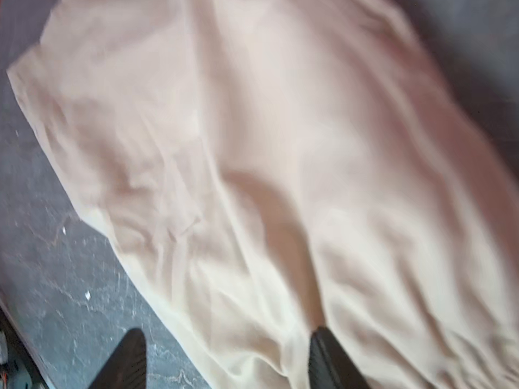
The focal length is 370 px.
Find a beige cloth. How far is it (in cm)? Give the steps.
Pixel: (258, 139)
Endpoints: (139, 290), (434, 66)
Apparent size = sqrt((434 - 139)^2 + (290 - 66)^2) = 370 px
True size ≈ 24.7 cm
Depth = focal length * true size / apparent size = 370 * 24.7 / 370 = 24.7 cm
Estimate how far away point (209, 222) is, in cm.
26.6
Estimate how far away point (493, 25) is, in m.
0.177
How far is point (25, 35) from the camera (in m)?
0.548
